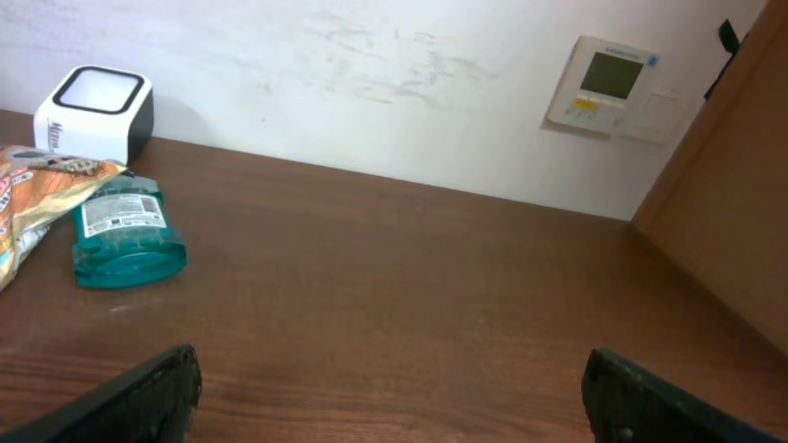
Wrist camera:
For alignment with the snack packet, what lateral step should the arm take in inches?
left: 10.7
Distance from the jaw tips to the snack packet along the approach axis in inches? Digits only.
8.8
